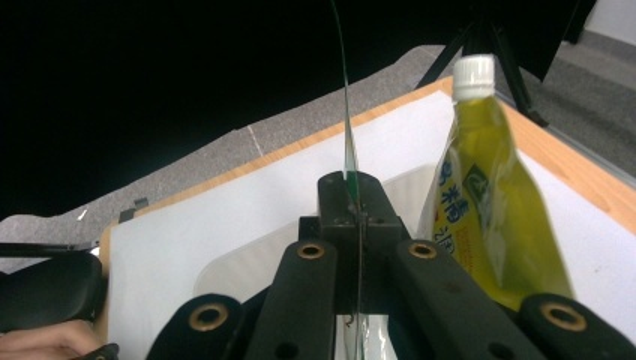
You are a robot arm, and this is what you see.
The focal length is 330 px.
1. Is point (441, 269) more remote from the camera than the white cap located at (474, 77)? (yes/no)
no
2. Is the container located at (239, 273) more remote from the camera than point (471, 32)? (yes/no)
no
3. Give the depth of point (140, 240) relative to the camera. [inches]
About 16.1 in from the camera.
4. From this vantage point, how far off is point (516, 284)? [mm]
The camera is 119 mm from point (516, 284).
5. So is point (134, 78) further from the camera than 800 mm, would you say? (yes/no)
yes
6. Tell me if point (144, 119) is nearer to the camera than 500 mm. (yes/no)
no
